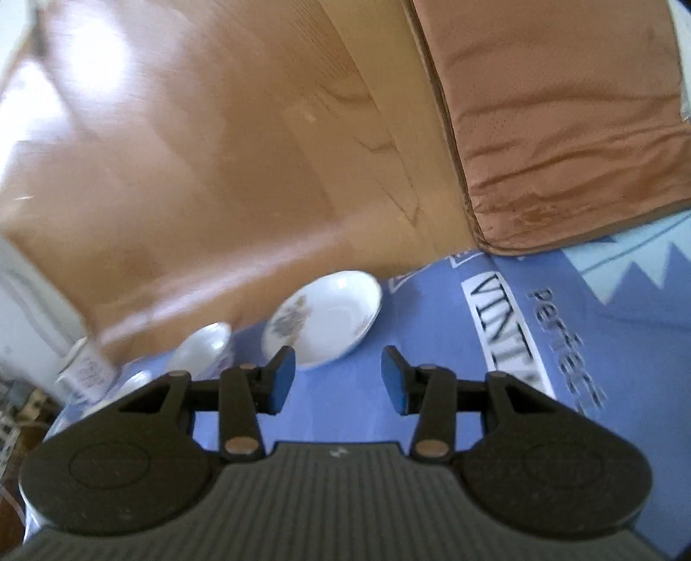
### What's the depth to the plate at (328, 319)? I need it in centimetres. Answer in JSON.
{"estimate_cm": 30}

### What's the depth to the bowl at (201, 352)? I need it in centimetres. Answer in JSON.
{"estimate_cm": 32}

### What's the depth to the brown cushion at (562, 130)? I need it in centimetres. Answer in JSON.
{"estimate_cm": 24}

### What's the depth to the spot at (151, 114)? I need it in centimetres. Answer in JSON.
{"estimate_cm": 28}

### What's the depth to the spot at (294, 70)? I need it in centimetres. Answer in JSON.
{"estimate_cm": 25}

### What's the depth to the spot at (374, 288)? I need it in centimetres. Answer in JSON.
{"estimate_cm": 27}

